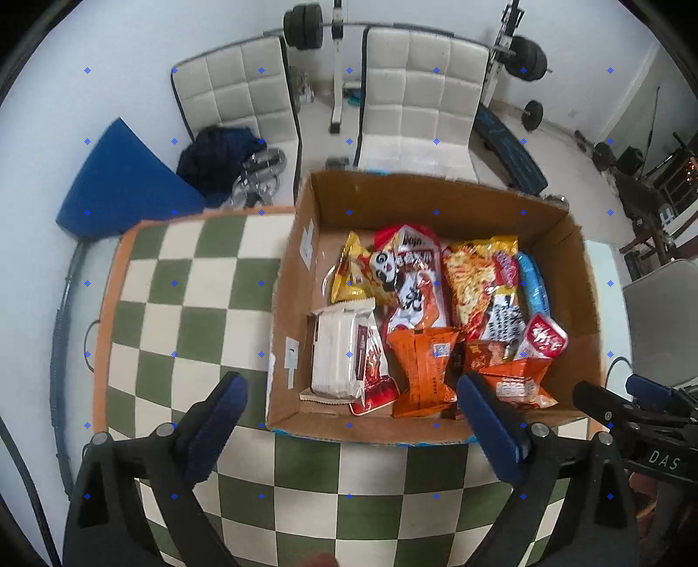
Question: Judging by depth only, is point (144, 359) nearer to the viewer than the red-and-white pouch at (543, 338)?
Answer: no

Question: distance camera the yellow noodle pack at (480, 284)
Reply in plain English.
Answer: 28.9cm.

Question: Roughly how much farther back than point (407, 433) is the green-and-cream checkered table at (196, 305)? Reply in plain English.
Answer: The green-and-cream checkered table at (196, 305) sits 12.4cm further back.

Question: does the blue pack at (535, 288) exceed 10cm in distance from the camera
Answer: yes

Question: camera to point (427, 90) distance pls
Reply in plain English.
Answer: It's about 64.8cm away.

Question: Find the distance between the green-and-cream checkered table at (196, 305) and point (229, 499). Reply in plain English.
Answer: Close to 27.3cm.

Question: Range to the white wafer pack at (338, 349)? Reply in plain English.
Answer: 26.9cm.

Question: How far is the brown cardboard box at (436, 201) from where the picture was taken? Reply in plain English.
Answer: It's roughly 28.6cm from the lens.

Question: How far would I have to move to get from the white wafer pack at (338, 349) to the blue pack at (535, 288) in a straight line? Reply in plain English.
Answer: Approximately 26.5cm.

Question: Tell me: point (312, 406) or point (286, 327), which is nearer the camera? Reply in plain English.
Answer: It's point (286, 327).

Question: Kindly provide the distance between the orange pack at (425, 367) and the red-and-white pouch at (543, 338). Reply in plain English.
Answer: About 15.5cm, straight-line.

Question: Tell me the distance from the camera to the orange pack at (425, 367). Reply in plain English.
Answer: Approximately 25.8cm.

